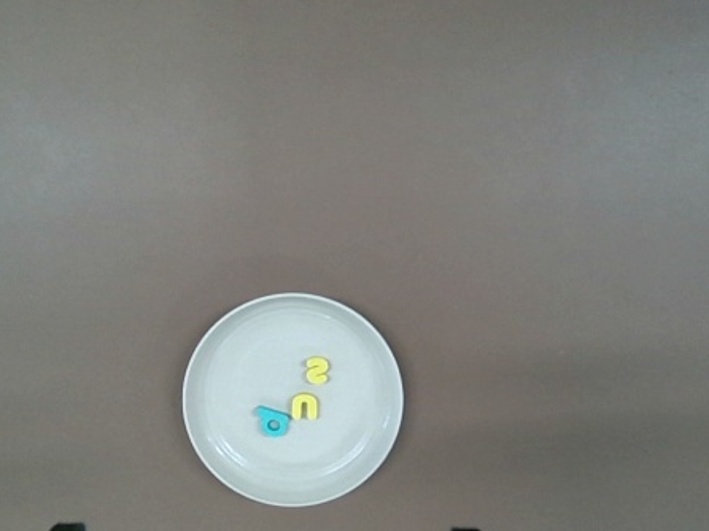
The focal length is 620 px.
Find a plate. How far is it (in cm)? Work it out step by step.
Position in the image: (294, 379)
Edges: (183, 399), (402, 399)
Size in the image = 402 - 183 = 219 px
True size ≈ 19.9 cm
Distance = focal length × true size / size in the image = 620 × 19.9 / 219 = 56.3 cm
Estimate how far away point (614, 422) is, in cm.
58.1
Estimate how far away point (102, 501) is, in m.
0.59
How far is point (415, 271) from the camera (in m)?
0.56
